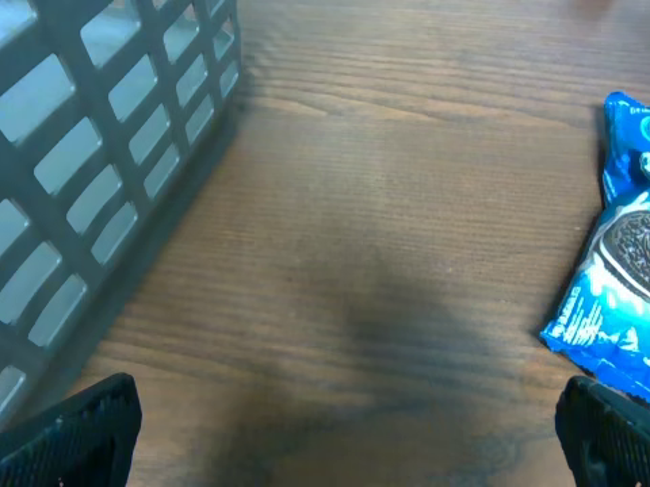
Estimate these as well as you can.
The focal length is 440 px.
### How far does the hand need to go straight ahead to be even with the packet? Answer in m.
0.081

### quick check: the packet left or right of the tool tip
right

